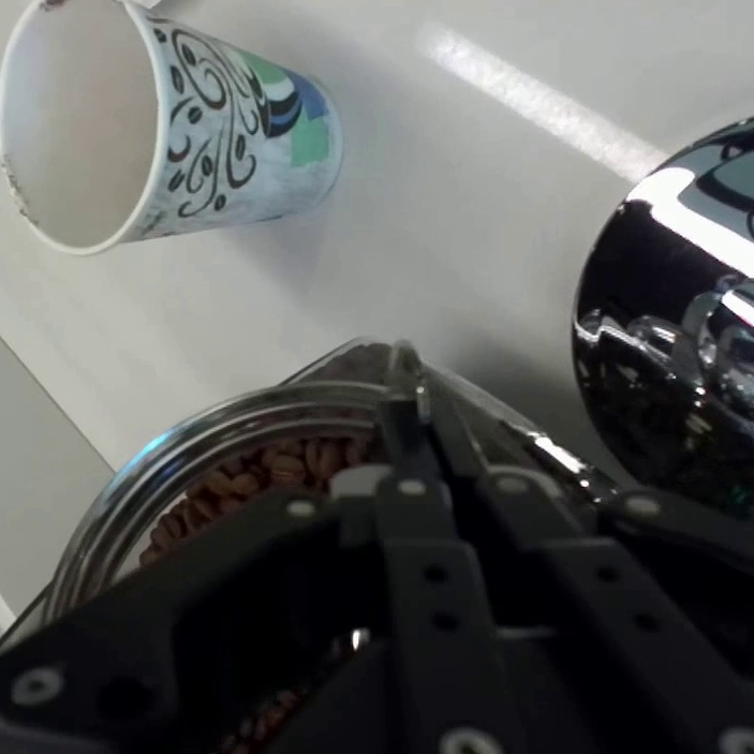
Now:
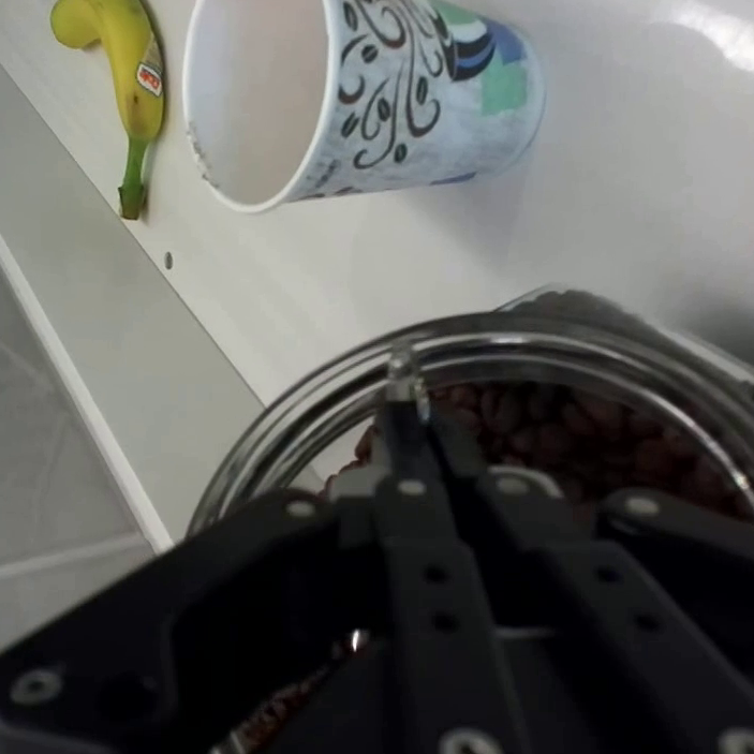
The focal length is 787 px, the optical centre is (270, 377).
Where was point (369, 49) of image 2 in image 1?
[194, 111]
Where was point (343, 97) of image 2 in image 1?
[171, 156]
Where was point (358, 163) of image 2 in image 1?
[182, 213]
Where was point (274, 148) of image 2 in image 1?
[94, 186]
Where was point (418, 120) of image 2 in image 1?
[237, 174]
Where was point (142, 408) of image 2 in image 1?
out of view
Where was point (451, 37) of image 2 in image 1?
[264, 96]
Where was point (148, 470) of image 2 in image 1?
out of view
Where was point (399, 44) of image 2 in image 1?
[220, 105]
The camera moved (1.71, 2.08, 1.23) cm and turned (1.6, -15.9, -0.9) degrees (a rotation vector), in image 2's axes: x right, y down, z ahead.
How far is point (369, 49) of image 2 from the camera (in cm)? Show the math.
Match in image 1: (194, 111)
Lens distortion: small
Corrected for the turn = (194, 111) rotated by (-1.6, 15.9, 0.9) degrees = (418, 133)
Parallax in y = 133 - 49 = 84 px
Pixels from centre = 133 - 377 = -244 px
Depth = (focal length * move down - pixels from centre * move ahead) / parallax = (787 * 2.08 - (-244) * 1.23) / 84 = (1636.96 - (-300.12)) / 84 = 1937.08 / 84 = 23.1 cm
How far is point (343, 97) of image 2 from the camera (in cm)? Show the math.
Match in image 1: (171, 156)
Lens distortion: small
Corrected for the turn = (171, 156) rotated by (-1.6, 15.9, 0.9) degrees = (394, 179)
Parallax in y = 179 - 97 = 82 px
Pixels from centre = 179 - 377 = -198 px
Depth = (focal length * move down - pixels from centre * move ahead) / parallax = (787 * 2.08 - (-198) * 1.23) / 82 = (1636.96 - (-243.54)) / 82 = 1880.5 / 82 = 22.9 cm
